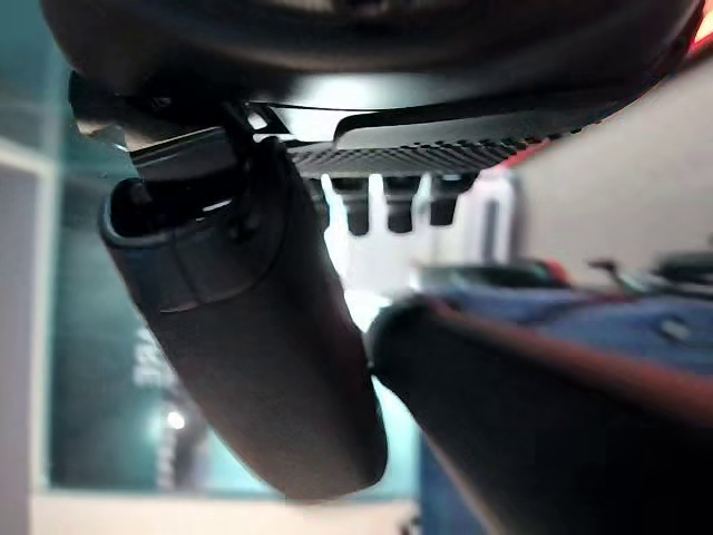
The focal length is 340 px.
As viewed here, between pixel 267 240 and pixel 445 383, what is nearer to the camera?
pixel 267 240

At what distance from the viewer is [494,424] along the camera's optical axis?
0.281ft

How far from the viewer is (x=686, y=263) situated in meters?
0.29

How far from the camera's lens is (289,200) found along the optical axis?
0.06m

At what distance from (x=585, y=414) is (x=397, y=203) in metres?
0.11

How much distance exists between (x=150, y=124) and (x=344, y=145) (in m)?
0.04

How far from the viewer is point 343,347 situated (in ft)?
0.27

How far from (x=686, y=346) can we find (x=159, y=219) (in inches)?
12.45

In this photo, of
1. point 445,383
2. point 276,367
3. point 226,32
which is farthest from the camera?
point 445,383

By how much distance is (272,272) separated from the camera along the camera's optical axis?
0.201ft

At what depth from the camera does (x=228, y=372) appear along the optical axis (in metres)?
0.07

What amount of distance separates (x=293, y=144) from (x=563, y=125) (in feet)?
0.18

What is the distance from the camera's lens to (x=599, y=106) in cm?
5.9

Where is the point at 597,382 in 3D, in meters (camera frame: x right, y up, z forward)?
(0.053, -0.023, 0.073)

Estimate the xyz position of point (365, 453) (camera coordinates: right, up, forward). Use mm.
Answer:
(3, -58, 112)

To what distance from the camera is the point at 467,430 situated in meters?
0.09

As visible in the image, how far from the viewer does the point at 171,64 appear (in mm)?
50

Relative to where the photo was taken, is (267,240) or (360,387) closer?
(267,240)

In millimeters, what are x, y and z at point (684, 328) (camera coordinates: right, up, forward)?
(231, -34, 234)

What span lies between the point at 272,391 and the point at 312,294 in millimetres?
25

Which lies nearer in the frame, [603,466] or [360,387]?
[603,466]

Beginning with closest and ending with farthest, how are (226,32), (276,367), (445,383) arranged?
(226,32), (276,367), (445,383)
